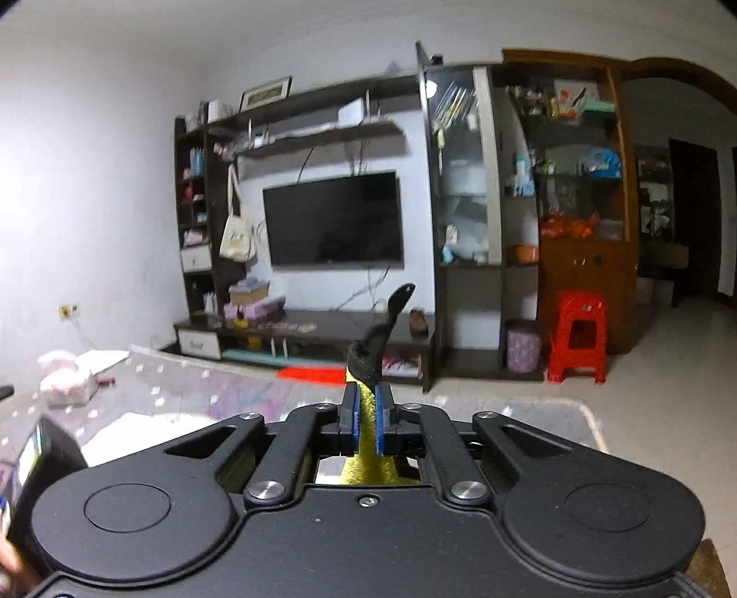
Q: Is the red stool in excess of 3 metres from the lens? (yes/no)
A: No.
